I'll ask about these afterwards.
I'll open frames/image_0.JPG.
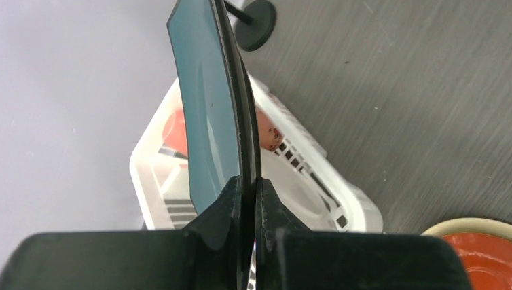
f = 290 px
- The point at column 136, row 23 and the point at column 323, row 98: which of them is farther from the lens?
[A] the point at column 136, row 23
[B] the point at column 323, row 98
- A
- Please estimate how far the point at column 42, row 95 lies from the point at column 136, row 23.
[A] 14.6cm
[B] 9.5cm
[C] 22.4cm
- C
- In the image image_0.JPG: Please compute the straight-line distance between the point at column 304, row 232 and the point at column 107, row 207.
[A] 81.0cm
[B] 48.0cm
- A
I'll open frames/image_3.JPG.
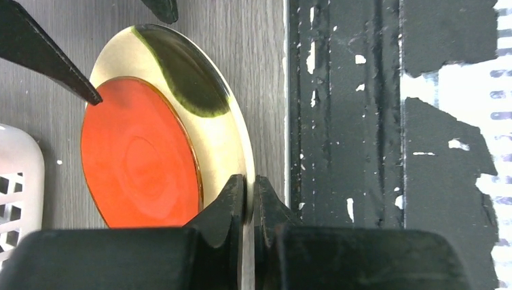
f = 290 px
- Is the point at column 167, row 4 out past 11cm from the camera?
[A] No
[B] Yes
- B
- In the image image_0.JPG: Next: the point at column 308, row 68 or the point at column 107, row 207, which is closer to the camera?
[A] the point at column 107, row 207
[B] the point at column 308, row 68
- B
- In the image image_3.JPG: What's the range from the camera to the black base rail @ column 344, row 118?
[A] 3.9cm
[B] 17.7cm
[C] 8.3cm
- B
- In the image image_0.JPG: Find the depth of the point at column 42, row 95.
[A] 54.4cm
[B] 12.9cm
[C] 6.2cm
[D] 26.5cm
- A
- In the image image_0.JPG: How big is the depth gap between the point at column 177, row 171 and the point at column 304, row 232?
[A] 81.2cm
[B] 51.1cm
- B
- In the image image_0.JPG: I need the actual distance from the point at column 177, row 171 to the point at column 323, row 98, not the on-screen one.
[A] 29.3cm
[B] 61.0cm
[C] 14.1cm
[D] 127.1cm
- A
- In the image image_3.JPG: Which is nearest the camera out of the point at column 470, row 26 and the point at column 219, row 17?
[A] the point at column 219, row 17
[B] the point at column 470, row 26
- B
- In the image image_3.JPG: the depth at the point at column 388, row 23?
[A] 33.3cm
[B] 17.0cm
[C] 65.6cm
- B
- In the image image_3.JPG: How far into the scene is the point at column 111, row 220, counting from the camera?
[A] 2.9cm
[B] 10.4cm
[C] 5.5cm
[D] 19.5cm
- D
